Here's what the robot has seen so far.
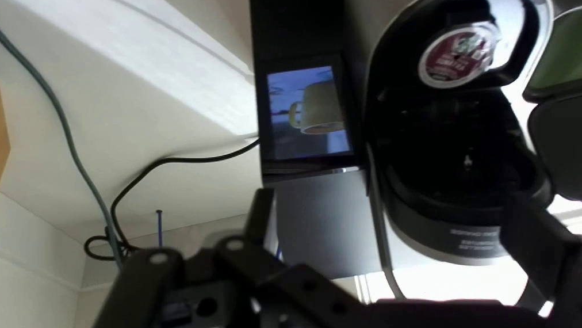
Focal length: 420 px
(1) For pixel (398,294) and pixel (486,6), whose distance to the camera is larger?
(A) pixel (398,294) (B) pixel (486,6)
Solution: (A) pixel (398,294)
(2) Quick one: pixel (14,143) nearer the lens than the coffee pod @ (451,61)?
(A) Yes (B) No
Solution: (B) No
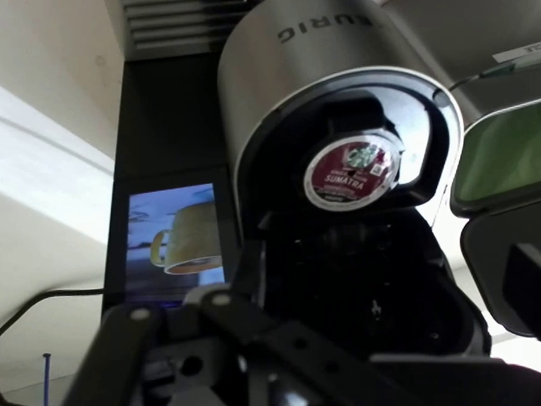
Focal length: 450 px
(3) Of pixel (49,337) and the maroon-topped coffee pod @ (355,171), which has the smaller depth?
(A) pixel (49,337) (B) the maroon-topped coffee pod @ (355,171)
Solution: (B) the maroon-topped coffee pod @ (355,171)
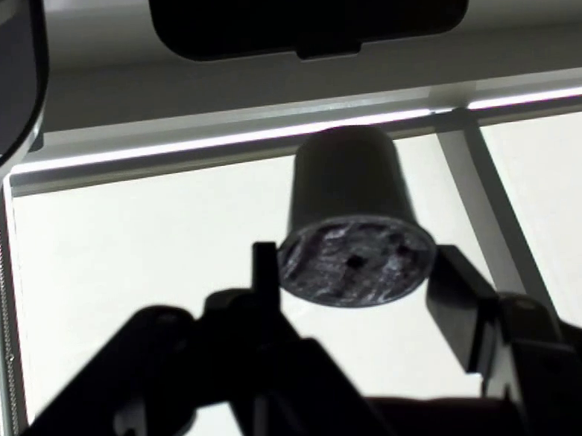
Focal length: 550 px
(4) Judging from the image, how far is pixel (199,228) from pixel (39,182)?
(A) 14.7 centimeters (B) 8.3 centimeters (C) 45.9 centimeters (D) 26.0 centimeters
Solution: (D) 26.0 centimeters
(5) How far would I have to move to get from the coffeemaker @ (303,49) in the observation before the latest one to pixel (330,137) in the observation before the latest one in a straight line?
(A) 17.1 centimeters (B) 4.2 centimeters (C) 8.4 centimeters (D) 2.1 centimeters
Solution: (B) 4.2 centimeters
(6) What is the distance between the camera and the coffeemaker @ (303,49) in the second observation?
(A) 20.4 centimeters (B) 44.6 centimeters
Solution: (A) 20.4 centimeters
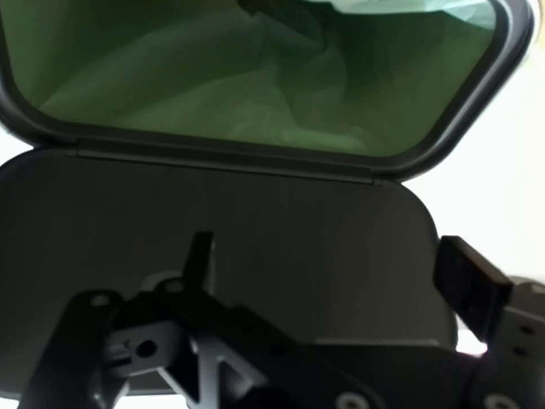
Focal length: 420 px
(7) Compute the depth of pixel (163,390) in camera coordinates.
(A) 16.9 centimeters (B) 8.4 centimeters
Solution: (A) 16.9 centimeters
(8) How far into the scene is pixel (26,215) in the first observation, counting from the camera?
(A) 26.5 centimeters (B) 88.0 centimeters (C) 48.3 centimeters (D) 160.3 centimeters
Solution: (B) 88.0 centimeters
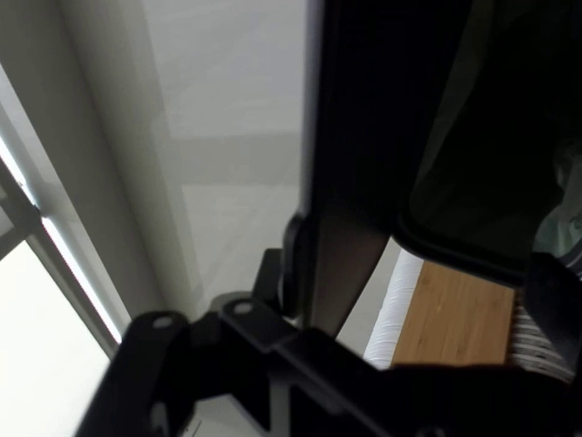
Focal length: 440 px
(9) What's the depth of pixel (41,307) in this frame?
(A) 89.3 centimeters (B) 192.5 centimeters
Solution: (A) 89.3 centimeters
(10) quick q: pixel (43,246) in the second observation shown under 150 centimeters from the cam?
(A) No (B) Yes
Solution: (B) Yes
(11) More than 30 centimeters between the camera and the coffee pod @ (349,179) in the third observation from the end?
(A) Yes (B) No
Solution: (B) No
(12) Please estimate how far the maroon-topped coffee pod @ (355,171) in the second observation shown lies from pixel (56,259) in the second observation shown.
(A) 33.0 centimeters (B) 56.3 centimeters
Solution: (B) 56.3 centimeters
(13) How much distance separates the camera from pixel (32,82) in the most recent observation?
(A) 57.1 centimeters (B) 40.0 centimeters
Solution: (A) 57.1 centimeters
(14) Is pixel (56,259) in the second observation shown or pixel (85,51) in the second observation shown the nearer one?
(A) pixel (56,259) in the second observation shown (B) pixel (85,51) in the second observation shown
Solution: (B) pixel (85,51) in the second observation shown
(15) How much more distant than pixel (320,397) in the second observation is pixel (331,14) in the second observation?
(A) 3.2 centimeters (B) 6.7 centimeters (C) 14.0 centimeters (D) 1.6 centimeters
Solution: (C) 14.0 centimeters
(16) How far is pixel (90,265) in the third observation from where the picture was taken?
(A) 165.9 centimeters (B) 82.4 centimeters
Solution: (B) 82.4 centimeters
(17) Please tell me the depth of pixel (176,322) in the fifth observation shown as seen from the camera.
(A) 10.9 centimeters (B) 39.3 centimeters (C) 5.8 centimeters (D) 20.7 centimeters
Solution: (A) 10.9 centimeters
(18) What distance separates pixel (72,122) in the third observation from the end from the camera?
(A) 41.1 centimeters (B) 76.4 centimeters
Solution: (B) 76.4 centimeters
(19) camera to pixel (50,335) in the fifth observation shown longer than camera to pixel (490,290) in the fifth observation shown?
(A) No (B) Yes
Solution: (B) Yes
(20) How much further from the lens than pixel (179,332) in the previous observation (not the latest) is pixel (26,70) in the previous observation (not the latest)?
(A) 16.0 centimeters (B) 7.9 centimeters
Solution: (B) 7.9 centimeters
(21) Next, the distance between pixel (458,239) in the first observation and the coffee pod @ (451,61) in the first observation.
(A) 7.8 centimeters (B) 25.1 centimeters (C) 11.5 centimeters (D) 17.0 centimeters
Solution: (C) 11.5 centimeters
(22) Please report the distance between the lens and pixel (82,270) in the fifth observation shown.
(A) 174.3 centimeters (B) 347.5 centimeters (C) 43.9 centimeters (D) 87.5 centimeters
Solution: (D) 87.5 centimeters
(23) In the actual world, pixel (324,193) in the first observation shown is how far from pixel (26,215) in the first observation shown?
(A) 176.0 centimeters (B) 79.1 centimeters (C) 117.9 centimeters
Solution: (B) 79.1 centimeters
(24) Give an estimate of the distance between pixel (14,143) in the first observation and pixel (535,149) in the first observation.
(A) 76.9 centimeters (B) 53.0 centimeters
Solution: (A) 76.9 centimeters
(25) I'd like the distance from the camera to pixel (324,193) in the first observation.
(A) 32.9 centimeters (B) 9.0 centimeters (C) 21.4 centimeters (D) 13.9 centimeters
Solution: (A) 32.9 centimeters
